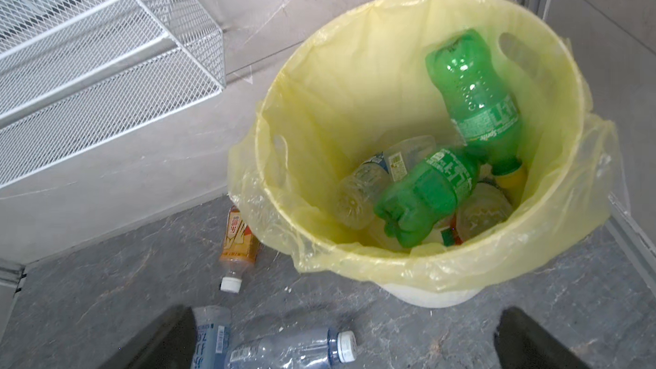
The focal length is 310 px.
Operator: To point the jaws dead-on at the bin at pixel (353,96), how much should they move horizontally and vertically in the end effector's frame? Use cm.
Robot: To line the gripper up with the bin at pixel (353,96) in its own frame, it should move 1.5 centimetres right and 4.9 centimetres down.
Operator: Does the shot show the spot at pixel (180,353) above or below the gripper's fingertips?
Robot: The spot at pixel (180,353) appears below the gripper's fingertips in the shot.
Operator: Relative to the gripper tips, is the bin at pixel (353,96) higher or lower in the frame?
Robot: The bin at pixel (353,96) is higher in the frame.
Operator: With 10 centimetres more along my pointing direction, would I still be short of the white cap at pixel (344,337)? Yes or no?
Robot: Yes.
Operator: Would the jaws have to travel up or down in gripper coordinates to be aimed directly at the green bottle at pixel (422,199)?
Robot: For pointing at the green bottle at pixel (422,199), the required vertical shift in the tool frame is down.
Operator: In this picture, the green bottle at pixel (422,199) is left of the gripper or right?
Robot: Pretty sure it's right.
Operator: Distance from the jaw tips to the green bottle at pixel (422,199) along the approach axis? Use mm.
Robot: Around 207 millimetres to go.
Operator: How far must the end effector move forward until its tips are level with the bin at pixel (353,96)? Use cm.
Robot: Still 33.0 centimetres.
